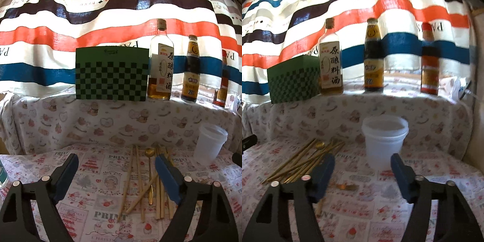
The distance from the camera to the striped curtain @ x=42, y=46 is 226 mm.
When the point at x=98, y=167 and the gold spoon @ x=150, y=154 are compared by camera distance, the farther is the gold spoon @ x=150, y=154.
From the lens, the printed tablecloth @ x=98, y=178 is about 217 mm away.
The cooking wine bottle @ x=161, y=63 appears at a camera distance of 267 mm.
